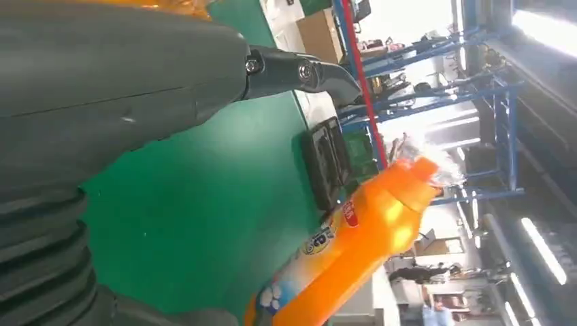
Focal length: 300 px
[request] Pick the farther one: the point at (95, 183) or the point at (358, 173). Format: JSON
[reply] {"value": "point at (358, 173)"}
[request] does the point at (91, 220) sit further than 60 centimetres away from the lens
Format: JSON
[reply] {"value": false}
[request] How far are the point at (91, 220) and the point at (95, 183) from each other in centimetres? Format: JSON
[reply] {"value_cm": 4}
